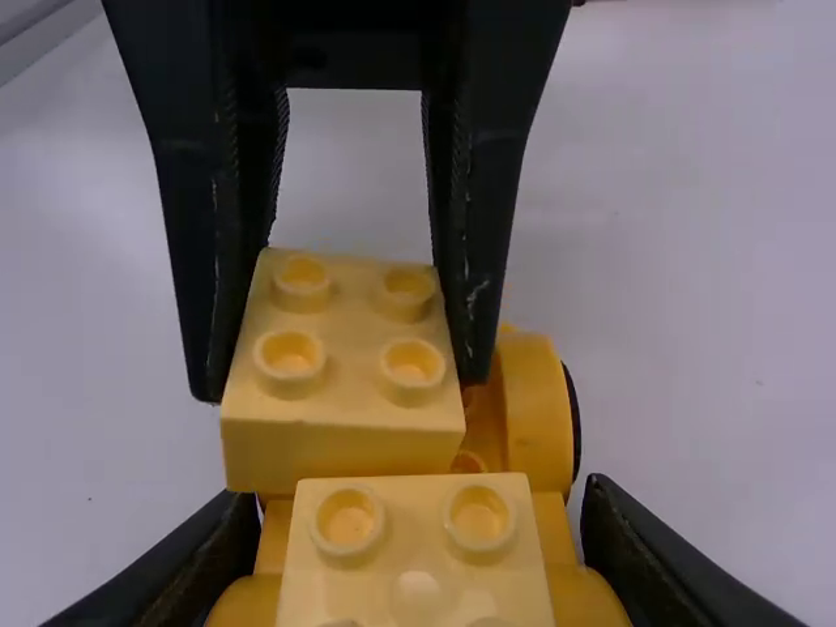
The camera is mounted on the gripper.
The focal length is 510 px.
In gripper coordinates, the offset from the fingertips to the yellow wheeled build at [538, 406] is 0.02 meters right, 0.02 meters up and 0.00 meters forward.
